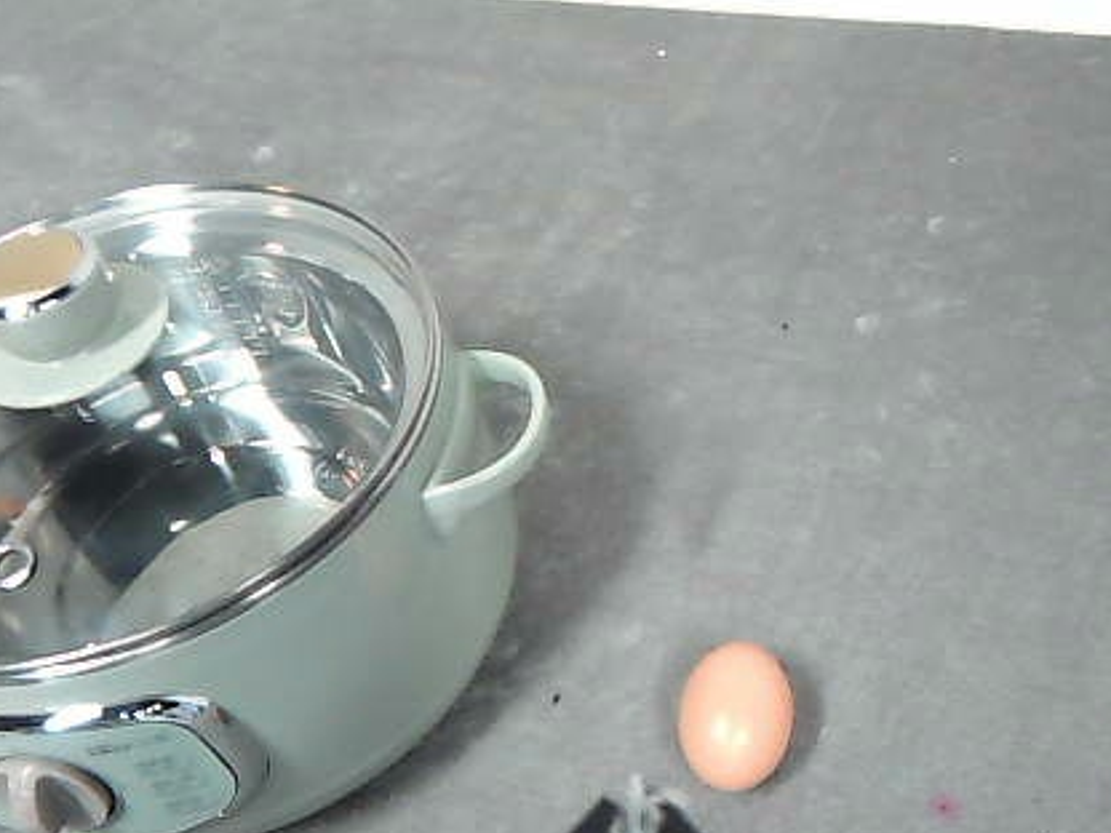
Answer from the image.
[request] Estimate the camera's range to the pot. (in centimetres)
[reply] 52 cm
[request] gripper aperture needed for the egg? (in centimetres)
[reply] 4 cm
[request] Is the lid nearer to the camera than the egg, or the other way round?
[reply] the egg
